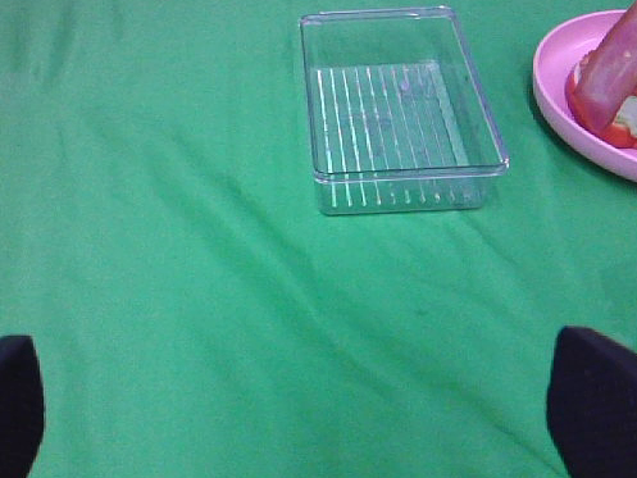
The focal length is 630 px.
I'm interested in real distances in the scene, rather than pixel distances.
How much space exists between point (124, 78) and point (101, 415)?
309mm

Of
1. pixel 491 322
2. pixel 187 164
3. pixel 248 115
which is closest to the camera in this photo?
pixel 491 322

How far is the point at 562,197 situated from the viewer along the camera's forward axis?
47.7 centimetres

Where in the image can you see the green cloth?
[144, 250]

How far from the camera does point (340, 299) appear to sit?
0.419m

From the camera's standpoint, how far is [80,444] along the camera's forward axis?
359 mm

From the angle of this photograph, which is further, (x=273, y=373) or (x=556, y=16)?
(x=556, y=16)

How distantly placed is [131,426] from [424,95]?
35.1 centimetres

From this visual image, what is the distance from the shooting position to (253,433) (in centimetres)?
36.5

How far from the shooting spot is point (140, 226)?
45.3cm

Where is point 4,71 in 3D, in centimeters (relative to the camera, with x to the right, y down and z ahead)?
(-28.1, -15.0, 55.5)

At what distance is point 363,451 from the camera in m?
0.361

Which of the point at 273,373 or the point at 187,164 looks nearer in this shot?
the point at 273,373

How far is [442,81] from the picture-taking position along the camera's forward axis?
0.550m

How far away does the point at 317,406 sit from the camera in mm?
376

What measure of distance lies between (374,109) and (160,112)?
0.593 feet

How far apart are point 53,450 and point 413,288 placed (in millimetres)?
238

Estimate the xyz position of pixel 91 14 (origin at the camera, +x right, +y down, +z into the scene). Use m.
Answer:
(-0.223, -0.221, 0.609)
